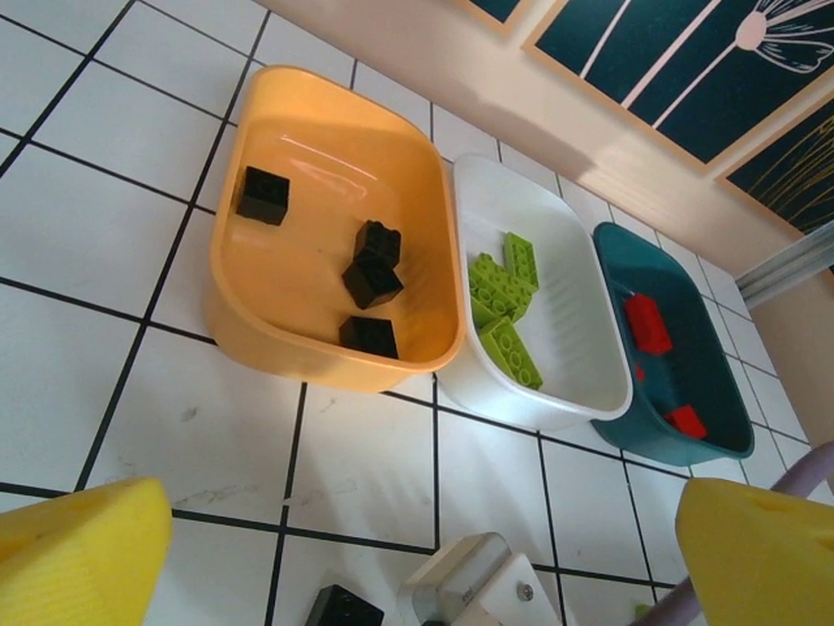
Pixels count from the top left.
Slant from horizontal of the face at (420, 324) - 82°
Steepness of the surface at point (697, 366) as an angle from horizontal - 85°
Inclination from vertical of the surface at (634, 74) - 1°
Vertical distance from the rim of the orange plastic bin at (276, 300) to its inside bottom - 6.2 centimeters
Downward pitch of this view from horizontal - 44°
